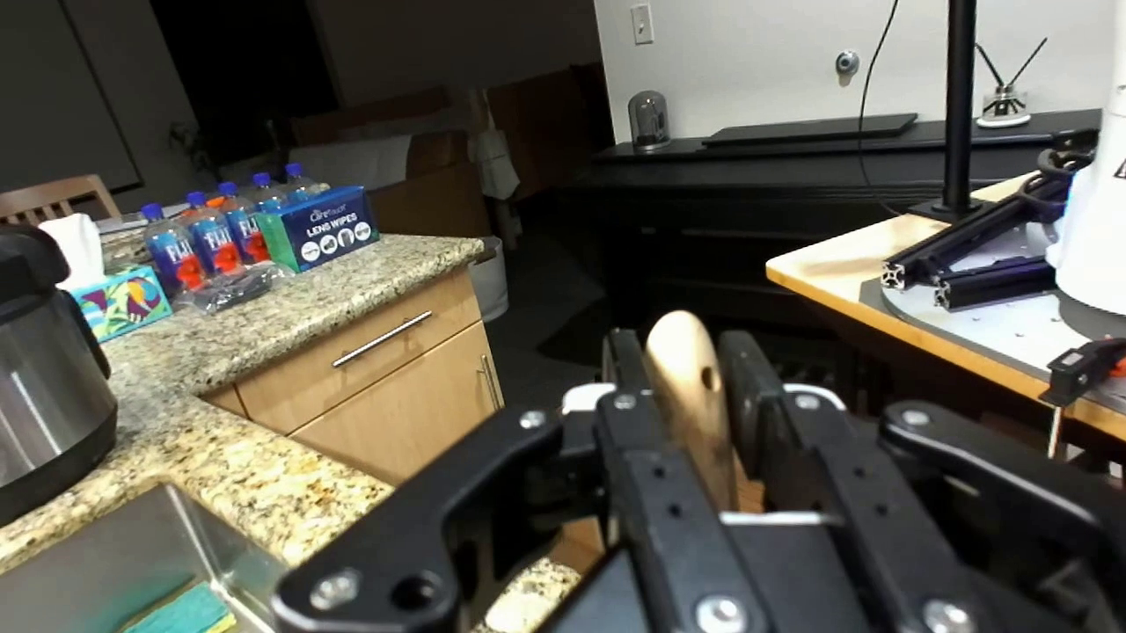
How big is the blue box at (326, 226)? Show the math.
Real span ≈ 19.9 cm
Opposite edges: (268, 246), (369, 212)
Span in the image = sqrt((369 - 268)^2 + (246 - 212)^2) = 107 px
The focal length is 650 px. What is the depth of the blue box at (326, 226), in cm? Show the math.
Distance = focal length * real span / span in the image = 650 * 19.9 / 107 = 120.9 cm
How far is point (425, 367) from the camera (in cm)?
115.8
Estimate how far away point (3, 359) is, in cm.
57.0
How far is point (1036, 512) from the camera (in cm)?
10.3
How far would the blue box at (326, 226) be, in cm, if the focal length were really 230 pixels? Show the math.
Distance = focal length * real span / span in the image = 230 * 19.9 / 107 = 42.8 cm
